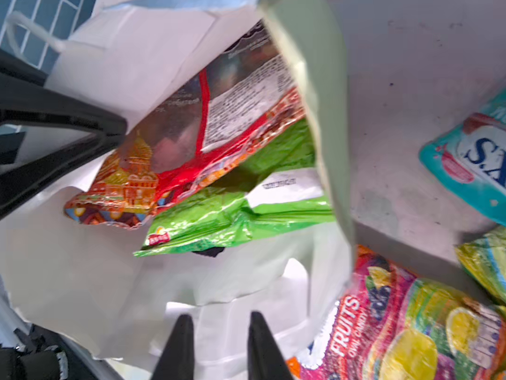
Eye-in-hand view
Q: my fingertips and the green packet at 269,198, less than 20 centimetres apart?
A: Yes
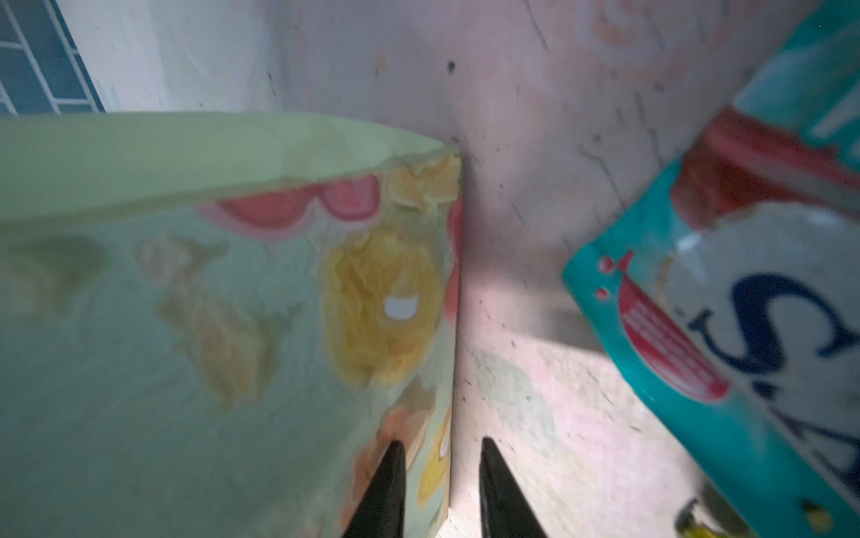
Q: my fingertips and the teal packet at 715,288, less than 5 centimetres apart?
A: No
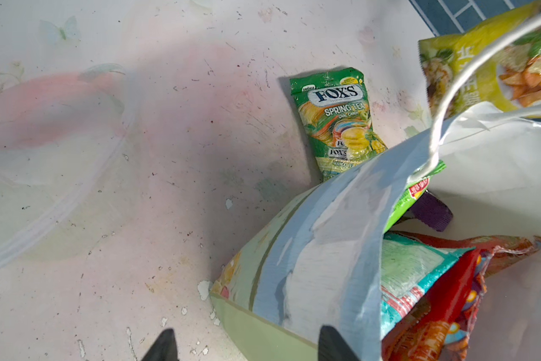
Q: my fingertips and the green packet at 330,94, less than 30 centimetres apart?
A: No
